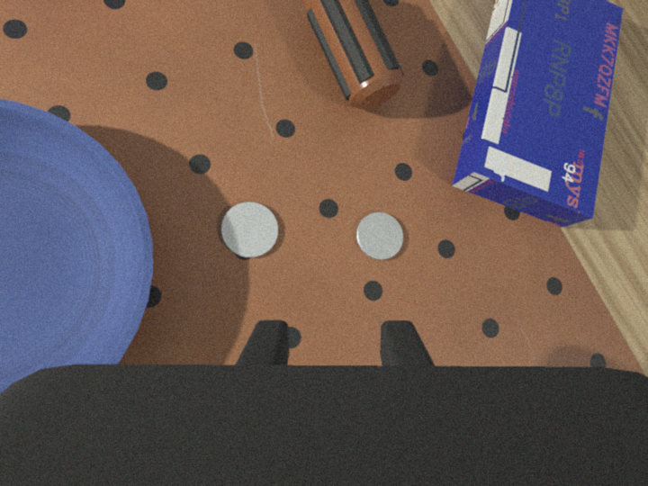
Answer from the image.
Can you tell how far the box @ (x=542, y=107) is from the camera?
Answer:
Roughly 19.7 centimeters.
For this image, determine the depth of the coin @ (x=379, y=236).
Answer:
The coin @ (x=379, y=236) sits about 18.8 centimeters away.
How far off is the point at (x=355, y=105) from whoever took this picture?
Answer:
I'd say 18.8 centimeters.
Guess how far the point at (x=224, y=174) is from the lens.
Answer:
I'd say 18.1 centimeters.
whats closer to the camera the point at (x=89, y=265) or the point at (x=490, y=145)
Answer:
It looks like the point at (x=89, y=265) is nearer.
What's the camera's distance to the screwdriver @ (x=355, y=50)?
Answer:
The depth is 17.6 centimeters.
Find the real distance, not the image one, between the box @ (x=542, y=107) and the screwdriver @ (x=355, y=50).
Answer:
It's about 9.1 centimeters.
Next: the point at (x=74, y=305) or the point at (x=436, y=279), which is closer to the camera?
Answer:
The point at (x=74, y=305) is closest.
